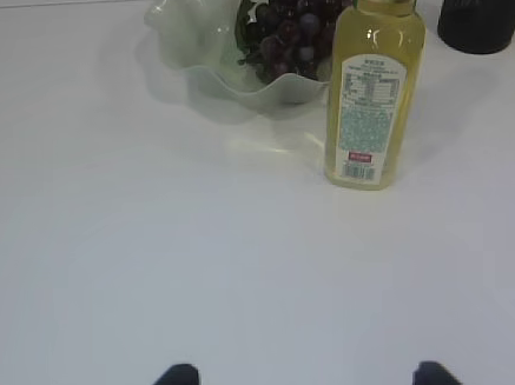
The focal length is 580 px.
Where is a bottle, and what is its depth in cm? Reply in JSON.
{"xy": [380, 39], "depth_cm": 36.2}
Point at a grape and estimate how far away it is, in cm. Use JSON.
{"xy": [309, 21], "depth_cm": 47.2}
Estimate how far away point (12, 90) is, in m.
0.54
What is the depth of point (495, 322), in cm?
39.8
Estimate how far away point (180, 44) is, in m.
0.53
